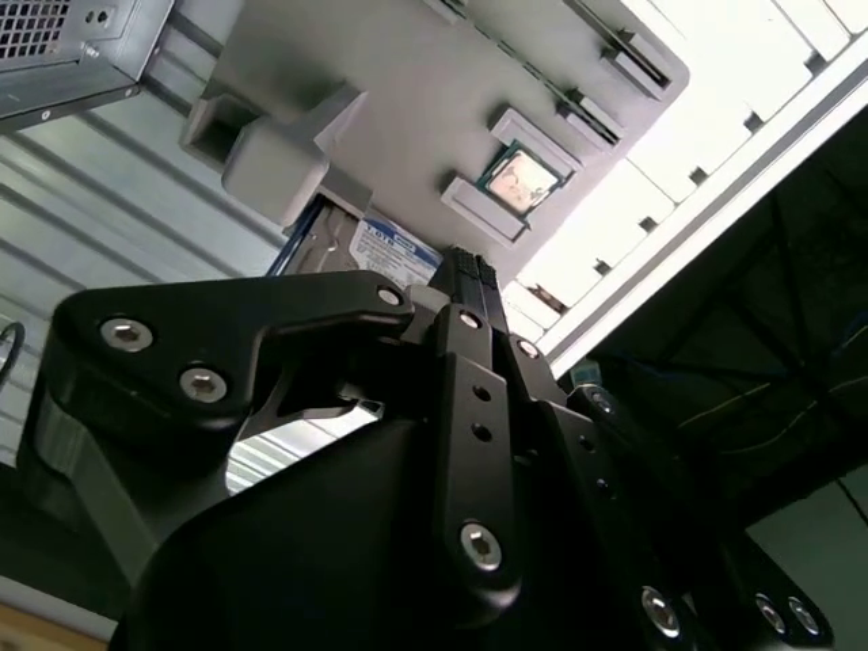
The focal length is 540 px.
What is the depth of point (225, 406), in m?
0.071
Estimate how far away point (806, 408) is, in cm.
141.9
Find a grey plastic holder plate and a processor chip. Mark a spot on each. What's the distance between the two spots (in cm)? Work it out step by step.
Grey plastic holder plate: pixel (438, 80), depth ≈ 29.6 cm
Processor chip: pixel (520, 182), depth ≈ 31.5 cm
Gap in the image plane ≈ 7.1 cm
Depth gap = 31.5 - 29.6 = 1.9 cm
Distance = sqrt(gap in the image plane^2 + depth gap^2) = sqrt(7.1^2 + 1.9^2) = 7.3 cm
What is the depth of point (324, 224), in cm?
27.3
